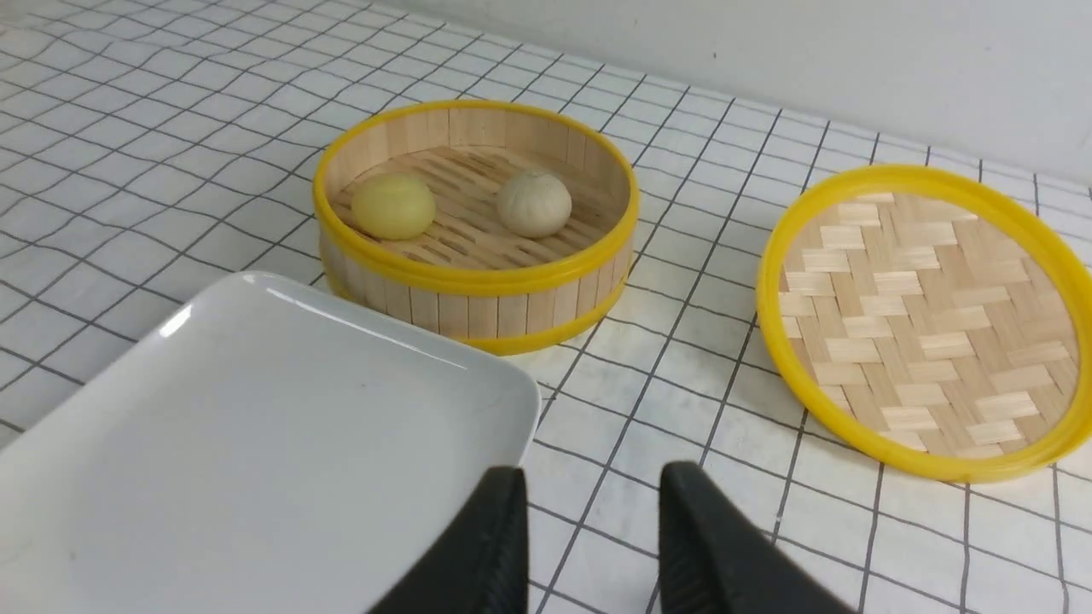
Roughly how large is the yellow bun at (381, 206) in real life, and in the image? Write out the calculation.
Actual size: about 5.6 cm
Edge pixels: (351, 206), (435, 206)
Size in the image = 435 - 351 = 84 px
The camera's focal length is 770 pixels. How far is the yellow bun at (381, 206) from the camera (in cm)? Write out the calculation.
Depth = focal length * actual size / size in the image = 770 * 5.6 / 84 = 51.3 cm
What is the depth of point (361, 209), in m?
0.524
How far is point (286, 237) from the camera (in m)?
0.572
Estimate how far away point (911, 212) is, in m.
0.543
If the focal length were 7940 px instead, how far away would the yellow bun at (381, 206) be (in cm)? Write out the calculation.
Depth = focal length * actual size / size in the image = 7940 * 5.6 / 84 = 529.3 cm
